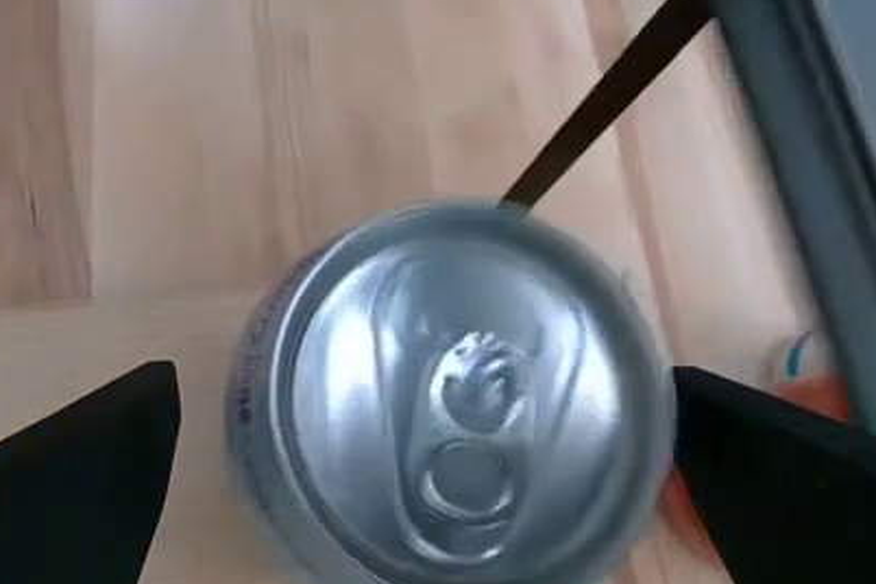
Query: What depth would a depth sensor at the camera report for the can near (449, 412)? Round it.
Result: Around 9cm.
